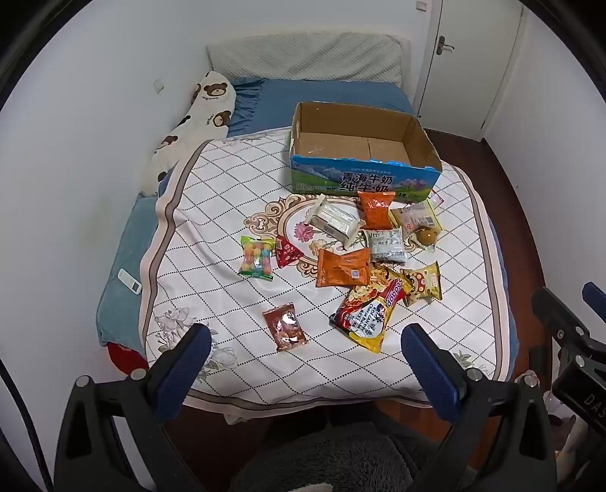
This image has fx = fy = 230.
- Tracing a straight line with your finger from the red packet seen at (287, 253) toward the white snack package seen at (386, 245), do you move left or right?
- Right.
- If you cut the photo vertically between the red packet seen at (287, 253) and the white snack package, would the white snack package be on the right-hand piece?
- Yes.
